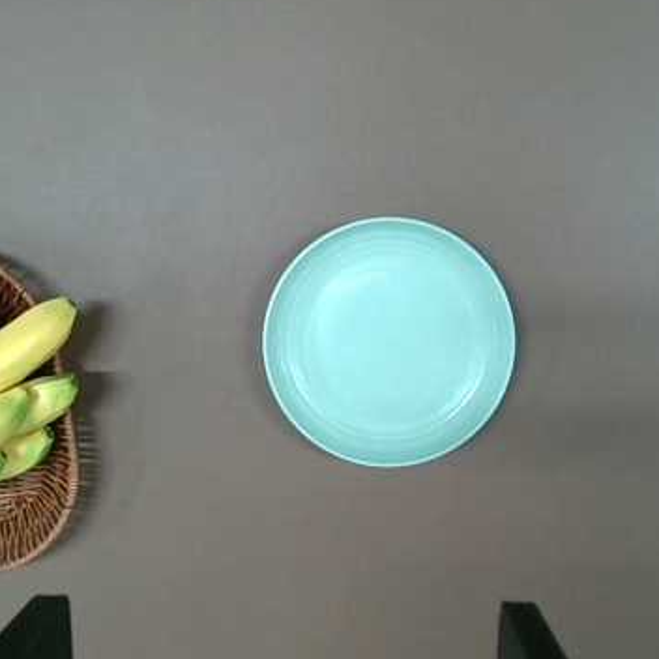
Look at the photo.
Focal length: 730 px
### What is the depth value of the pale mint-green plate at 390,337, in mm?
592

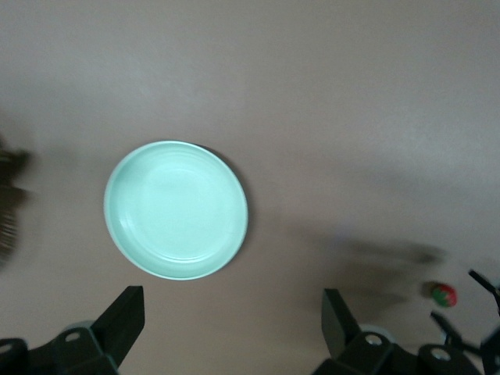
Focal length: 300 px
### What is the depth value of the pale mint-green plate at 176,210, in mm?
437

